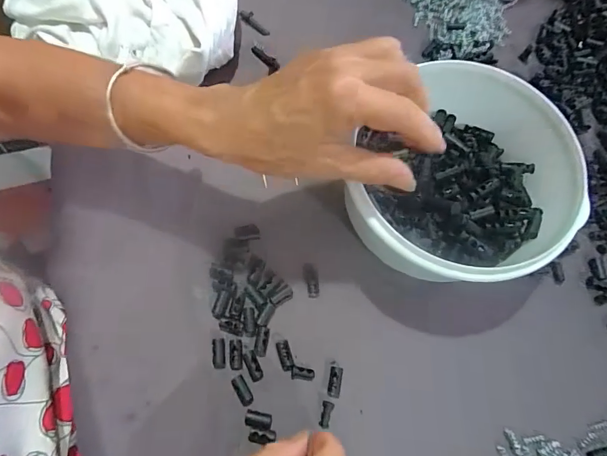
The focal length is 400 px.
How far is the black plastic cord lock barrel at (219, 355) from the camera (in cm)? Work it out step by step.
Edges: (218, 338), (219, 369)
Actual size ~ 2.3 cm
Size in pixels = sqrt((219 - 218)**2 + (369 - 338)**2) = 31 px
Depth = focal length * actual size / size in pixels = 400 * 2.3 / 31 = 29.7 cm
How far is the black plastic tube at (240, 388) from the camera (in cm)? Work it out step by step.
Edges: (234, 376), (250, 405)
Actual size ~ 2.4 cm
Size in pixels = sqrt((250 - 234)**2 + (405 - 376)**2) = 33 px
Depth = focal length * actual size / size in pixels = 400 * 2.4 / 33 = 29.1 cm
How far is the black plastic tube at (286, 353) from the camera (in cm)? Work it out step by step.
Edges: (281, 340), (289, 371)
Actual size ~ 2.4 cm
Size in pixels = sqrt((289 - 281)**2 + (371 - 340)**2) = 32 px
Depth = focal length * actual size / size in pixels = 400 * 2.4 / 32 = 30.0 cm
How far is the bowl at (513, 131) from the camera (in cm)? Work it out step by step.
Edges: (343, 188), (588, 188)
Actual size ~ 18.6 cm
Size in pixels = 588 - 343 = 245 px
Depth = focal length * actual size / size in pixels = 400 * 18.6 / 245 = 30.4 cm
